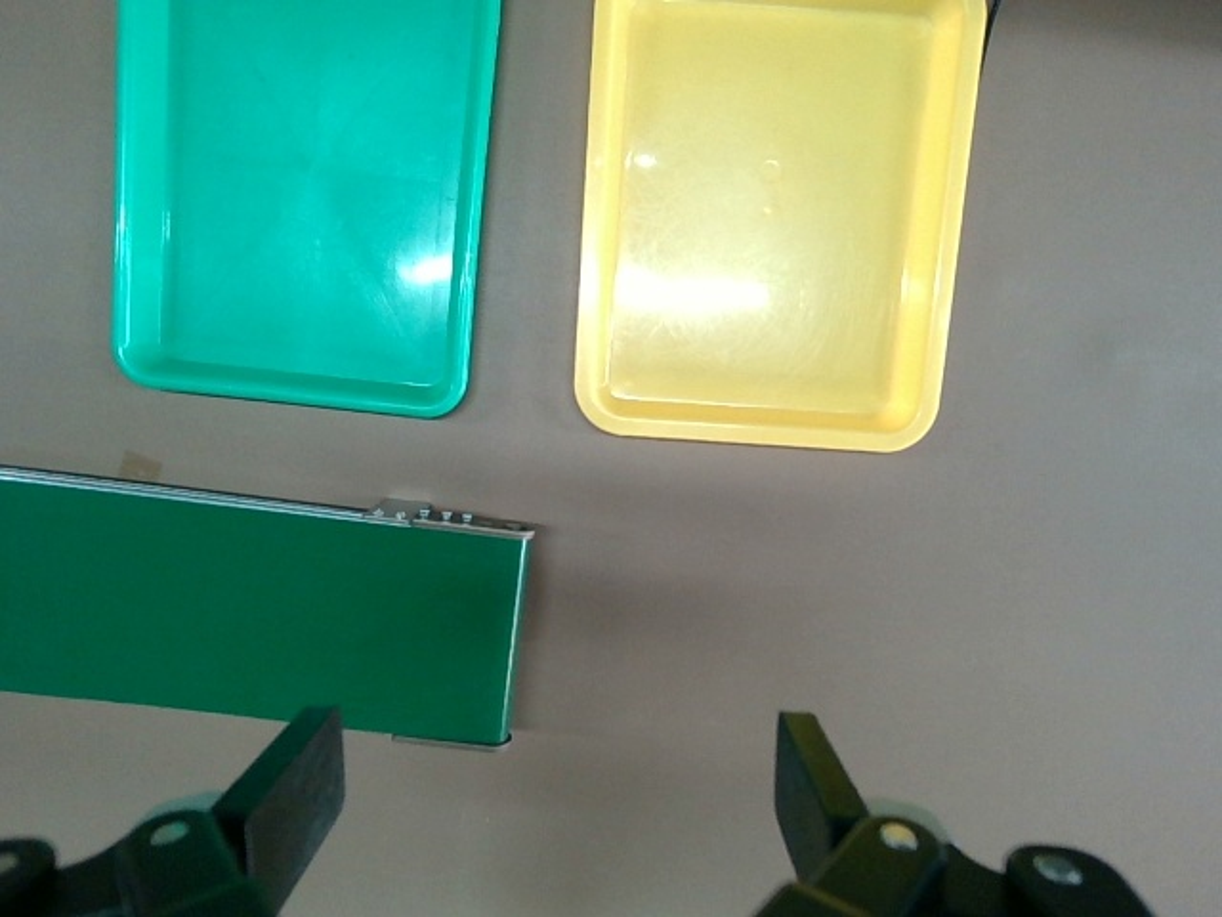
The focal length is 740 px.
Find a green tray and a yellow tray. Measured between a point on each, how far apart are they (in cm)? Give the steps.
Green tray: at (302, 138), depth ≈ 52.7 cm
Yellow tray: at (778, 157), depth ≈ 53.4 cm
Gap across the image ≈ 34.3 cm
Depth gap = 53.4 - 52.7 = 0.7 cm
Distance = √(gap across the image² + depth gap²) = √(34.3² + 0.7²) = 34.3 cm
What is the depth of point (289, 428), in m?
0.556
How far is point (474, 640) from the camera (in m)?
0.510
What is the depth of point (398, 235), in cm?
53.7
